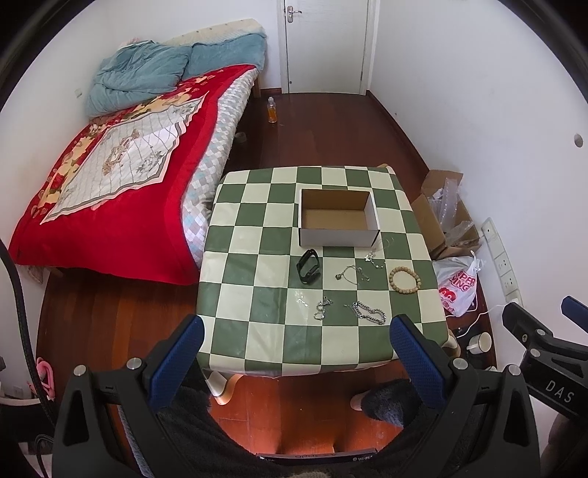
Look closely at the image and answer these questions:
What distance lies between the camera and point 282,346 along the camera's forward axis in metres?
0.414

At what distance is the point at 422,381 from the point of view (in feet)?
0.233

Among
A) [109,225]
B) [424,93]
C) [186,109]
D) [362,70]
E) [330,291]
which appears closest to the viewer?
[330,291]

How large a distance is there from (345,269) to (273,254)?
16.7cm

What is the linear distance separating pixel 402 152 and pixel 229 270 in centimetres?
155.0

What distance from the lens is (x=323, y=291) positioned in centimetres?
47.2

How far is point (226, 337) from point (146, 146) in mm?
888

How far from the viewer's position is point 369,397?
564mm

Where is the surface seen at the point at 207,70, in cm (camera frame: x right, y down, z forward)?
(-75.4, -154.5, 137.0)

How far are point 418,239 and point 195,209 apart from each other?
615 millimetres

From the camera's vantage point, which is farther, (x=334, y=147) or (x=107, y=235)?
(x=334, y=147)

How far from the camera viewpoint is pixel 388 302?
1.487 ft

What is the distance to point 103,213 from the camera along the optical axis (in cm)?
54.7

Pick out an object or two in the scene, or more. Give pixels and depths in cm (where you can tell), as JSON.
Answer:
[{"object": "red quilt", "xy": [141, 229], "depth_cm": 55.6}, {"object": "green-checked table", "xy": [257, 331], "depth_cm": 43.0}, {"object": "bottle", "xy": [272, 110], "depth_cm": 155.7}, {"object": "black wristband", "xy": [308, 266], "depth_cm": 50.3}, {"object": "silver chain bracelet", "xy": [369, 313]}, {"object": "empty white cardboard box", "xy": [338, 217], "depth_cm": 57.0}]

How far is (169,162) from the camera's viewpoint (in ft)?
2.069

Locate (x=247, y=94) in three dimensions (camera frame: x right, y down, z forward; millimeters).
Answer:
(-300, -974, 1148)

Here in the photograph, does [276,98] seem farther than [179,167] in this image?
Yes

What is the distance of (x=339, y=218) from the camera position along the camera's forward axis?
0.567 meters
